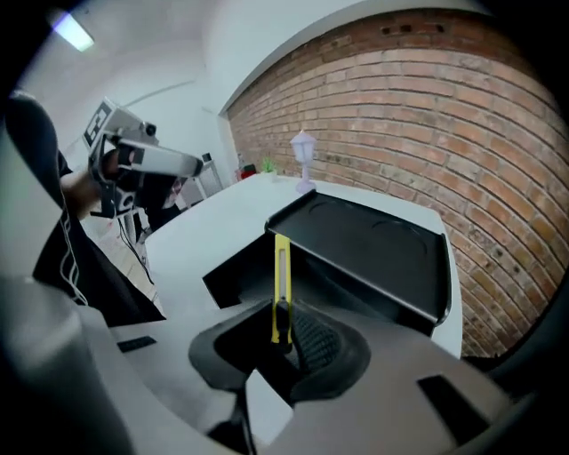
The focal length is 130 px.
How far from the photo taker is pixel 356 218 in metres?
0.186

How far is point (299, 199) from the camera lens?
0.228 meters

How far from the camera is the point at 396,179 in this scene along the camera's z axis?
0.415 metres

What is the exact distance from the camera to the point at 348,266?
0.132 meters

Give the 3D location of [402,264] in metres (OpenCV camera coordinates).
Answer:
(0.131, 0.039, 0.119)

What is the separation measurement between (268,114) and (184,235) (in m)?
1.088

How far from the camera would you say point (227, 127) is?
161.7 centimetres

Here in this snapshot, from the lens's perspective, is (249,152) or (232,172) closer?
(249,152)

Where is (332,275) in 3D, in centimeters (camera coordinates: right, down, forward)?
(5.6, 5.5, 15.0)

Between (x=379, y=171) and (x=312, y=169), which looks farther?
(x=312, y=169)

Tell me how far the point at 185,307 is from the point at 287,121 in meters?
1.061

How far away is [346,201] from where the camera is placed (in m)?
0.212

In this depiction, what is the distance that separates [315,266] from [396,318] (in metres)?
0.115

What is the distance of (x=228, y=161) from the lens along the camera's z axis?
187.1 cm

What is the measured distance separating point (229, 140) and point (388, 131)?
6.819 feet

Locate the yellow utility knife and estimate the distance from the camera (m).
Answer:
(282, 283), 0.110 m

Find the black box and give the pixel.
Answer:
[233, 275]

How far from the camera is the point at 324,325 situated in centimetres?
6.4

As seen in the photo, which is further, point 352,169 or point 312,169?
point 312,169
